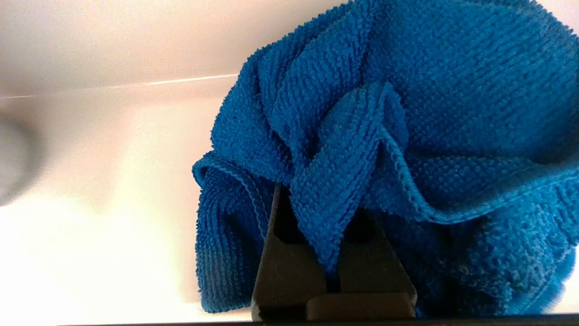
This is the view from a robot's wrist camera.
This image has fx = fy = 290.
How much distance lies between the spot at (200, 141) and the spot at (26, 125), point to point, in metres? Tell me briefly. About 0.175 metres, straight-line.
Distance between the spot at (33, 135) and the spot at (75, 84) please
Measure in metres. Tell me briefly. Roughly 0.063 metres in a straight line.
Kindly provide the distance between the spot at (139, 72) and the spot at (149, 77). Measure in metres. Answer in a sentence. They're about 0.011 metres apart.
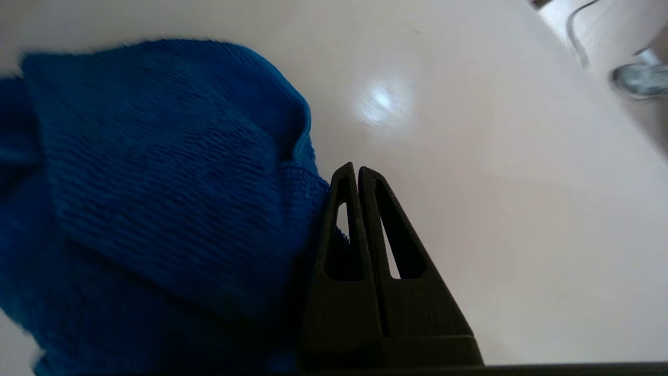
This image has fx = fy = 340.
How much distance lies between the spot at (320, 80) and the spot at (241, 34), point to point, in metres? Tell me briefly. About 0.048 metres, straight-line.
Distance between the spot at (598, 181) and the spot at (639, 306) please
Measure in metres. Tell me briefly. Roughly 0.083 metres in a straight line.
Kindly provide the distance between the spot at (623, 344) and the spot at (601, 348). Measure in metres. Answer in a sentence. They're about 0.015 metres apart.
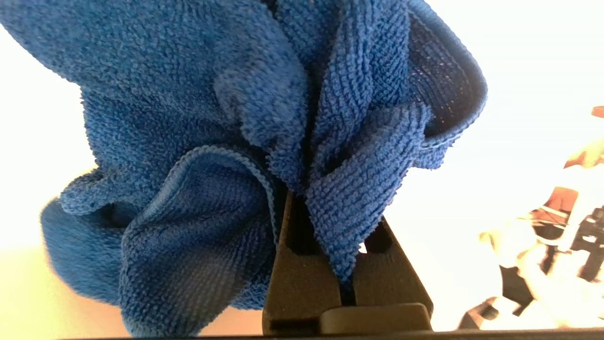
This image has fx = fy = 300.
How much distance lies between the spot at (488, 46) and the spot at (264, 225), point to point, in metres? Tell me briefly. About 0.199 metres, straight-line.
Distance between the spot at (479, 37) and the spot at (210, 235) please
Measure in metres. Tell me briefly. Roughly 0.210 metres in a straight line.
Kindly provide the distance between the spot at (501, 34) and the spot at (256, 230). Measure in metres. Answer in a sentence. They're about 0.213 metres apart.
